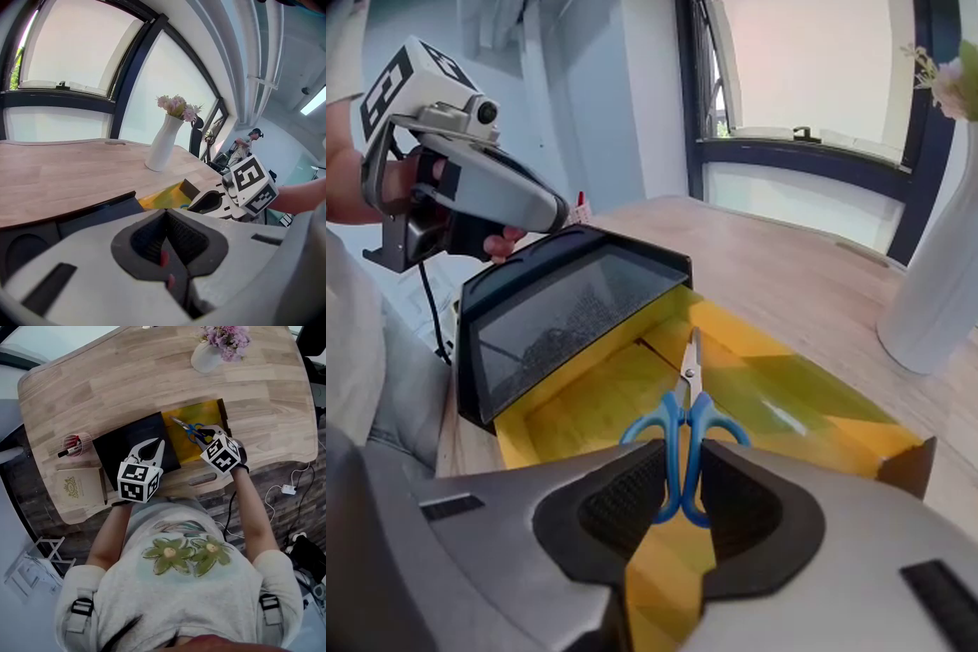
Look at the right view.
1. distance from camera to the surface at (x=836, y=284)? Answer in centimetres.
~24.1 cm
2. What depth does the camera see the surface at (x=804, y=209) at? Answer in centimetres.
~64.0 cm
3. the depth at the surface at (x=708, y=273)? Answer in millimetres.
~309 mm
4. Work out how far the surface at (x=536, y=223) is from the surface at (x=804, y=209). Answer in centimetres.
~92.1 cm
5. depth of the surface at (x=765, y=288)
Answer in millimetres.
~260 mm
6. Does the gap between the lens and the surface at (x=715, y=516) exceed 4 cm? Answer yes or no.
yes
